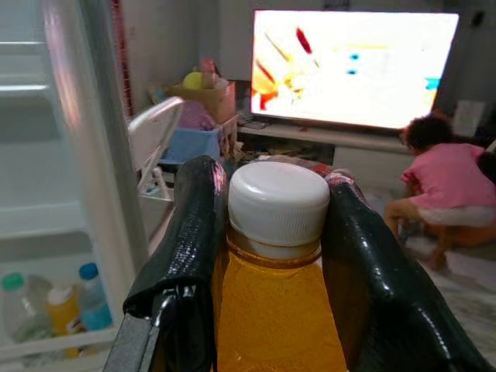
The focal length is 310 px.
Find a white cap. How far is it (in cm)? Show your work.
Position in the image: (277, 199)
Edges: (228, 198), (326, 209)
Apparent span = √((326 − 228)² + (209 − 198)²) = 99 px
True span ≈ 2.6 cm
Depth = focal length × true span / apparent span = 310 × 2.6 / 99 = 8.1 cm
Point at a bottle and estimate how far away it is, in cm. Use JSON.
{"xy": [95, 313], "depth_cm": 55.9}
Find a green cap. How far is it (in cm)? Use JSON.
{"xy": [12, 282], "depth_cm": 52.0}
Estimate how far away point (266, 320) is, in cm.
9.2
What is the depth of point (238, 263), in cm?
8.5
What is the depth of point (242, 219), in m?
0.080
